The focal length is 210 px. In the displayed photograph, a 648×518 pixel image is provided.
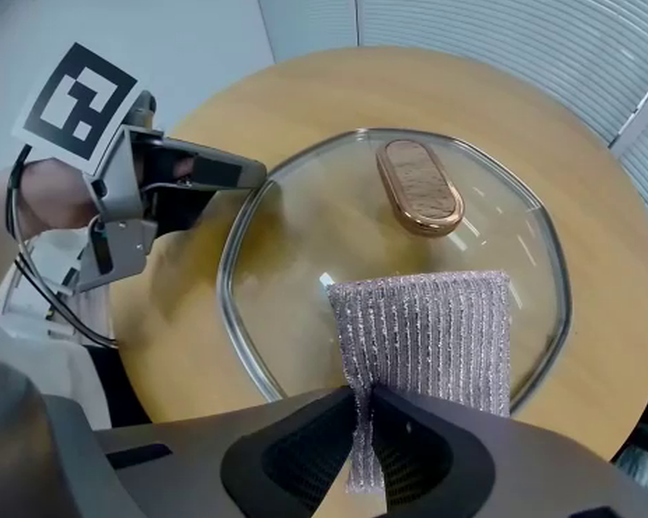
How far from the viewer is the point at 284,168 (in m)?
0.224

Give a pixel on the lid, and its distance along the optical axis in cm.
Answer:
(313, 232), 18.4 cm

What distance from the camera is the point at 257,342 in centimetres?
15.0

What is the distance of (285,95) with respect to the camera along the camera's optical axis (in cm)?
35.1

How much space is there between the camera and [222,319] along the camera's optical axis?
16.4cm

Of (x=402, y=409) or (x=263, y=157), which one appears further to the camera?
(x=263, y=157)

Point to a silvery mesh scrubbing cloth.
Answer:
[432, 337]

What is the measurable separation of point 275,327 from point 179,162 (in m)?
0.139

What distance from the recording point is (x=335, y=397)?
0.087 meters

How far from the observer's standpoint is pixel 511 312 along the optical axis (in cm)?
11.8

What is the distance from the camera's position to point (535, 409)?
0.079 metres

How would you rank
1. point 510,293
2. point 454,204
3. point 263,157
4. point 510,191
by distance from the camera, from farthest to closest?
point 263,157 → point 510,191 → point 510,293 → point 454,204

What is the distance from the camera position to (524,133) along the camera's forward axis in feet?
0.718

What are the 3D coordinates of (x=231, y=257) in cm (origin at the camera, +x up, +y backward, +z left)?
(0.2, -18.7, 8.3)

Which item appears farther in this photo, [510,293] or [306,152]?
[306,152]

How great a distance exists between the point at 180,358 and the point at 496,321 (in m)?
0.233

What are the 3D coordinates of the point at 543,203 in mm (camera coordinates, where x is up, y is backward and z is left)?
(72, -157, -237)

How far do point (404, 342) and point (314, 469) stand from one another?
74 millimetres

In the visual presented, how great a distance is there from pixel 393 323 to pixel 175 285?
205mm

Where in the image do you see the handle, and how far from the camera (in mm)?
[416,187], 98 mm
